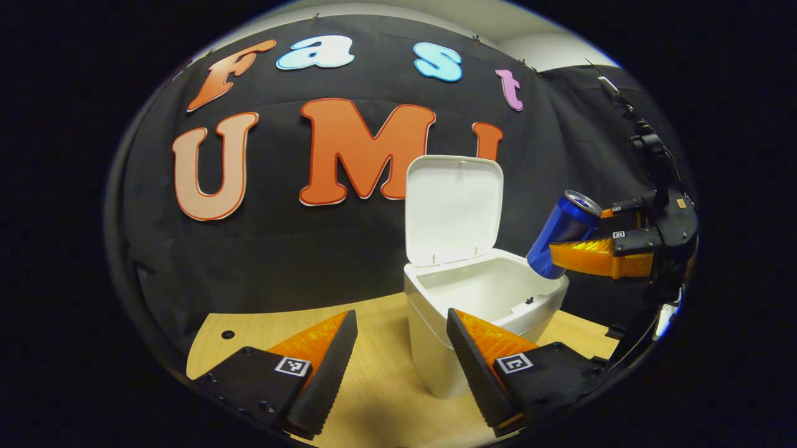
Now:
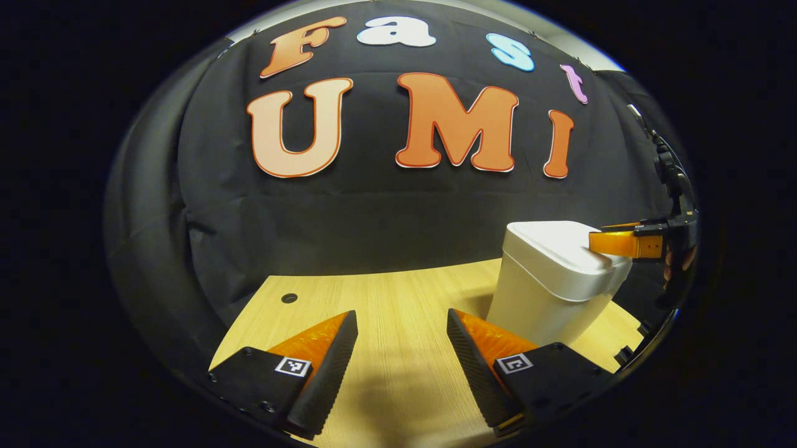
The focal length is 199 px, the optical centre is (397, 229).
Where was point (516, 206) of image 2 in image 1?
hidden
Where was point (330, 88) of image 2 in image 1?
[237, 125]
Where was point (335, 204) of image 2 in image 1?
[249, 245]
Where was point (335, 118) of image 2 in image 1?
[240, 157]
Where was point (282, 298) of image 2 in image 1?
[222, 335]
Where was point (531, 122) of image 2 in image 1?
[450, 139]
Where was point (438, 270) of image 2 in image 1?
[363, 304]
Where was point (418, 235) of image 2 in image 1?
[334, 272]
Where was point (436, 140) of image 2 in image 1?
[340, 173]
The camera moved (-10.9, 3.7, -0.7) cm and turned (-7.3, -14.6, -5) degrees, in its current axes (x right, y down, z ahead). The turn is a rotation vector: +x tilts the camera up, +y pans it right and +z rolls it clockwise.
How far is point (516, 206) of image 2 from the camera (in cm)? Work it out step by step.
Same point in image 1: hidden, so can't triangulate
Depth ≈ 58.8 cm
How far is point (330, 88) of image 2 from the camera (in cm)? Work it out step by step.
Same point in image 1: (237, 125)
Lens distortion: too large to triangulate
Depth ≈ 36.8 cm
